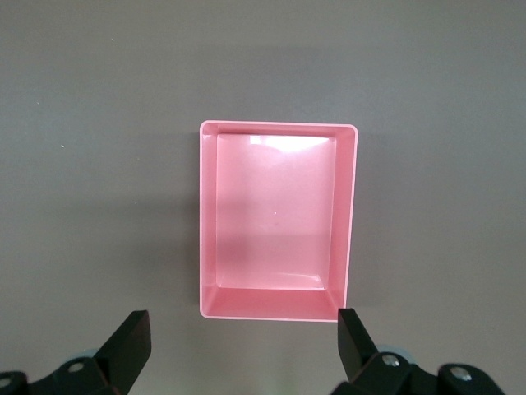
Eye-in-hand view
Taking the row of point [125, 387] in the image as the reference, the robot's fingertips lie above it.
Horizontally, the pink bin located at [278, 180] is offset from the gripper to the right.
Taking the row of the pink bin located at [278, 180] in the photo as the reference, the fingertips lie below it.
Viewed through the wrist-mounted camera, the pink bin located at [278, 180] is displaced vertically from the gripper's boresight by 4 cm up.
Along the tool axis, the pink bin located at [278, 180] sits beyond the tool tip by 44 cm.
